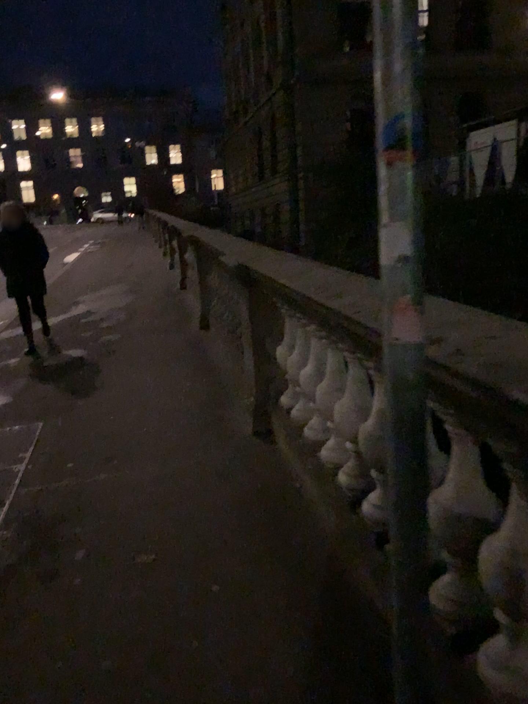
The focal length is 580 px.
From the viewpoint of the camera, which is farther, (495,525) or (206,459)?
(206,459)

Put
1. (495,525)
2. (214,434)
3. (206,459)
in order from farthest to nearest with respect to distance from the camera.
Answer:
(214,434) > (206,459) > (495,525)

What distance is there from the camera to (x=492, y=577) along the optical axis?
1299mm

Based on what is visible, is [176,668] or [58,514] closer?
[176,668]

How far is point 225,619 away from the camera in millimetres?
2023

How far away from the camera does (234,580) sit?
2225 millimetres

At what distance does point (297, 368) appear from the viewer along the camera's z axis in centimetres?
293

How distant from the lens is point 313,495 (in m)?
2.65

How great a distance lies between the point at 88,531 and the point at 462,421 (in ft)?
6.25

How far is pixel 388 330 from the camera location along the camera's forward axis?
1.05 metres

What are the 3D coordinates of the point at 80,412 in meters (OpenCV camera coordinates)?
(-1.33, 0.49, 4.23)

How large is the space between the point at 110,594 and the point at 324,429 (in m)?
1.11

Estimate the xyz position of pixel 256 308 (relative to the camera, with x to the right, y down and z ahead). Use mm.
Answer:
(-42, -218, 3516)

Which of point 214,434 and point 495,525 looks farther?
point 214,434

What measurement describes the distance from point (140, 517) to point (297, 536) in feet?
2.51

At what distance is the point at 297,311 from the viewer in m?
2.70

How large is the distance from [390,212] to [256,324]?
2.62 m

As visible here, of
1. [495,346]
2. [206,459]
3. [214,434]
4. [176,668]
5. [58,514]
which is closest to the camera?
[495,346]

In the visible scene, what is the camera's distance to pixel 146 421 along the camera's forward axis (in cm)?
395

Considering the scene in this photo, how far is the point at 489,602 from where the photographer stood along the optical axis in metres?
1.35

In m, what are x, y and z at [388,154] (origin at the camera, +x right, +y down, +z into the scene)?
(0.20, -0.30, 0.93)

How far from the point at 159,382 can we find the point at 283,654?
3.14m

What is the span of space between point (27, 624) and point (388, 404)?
5.60 ft
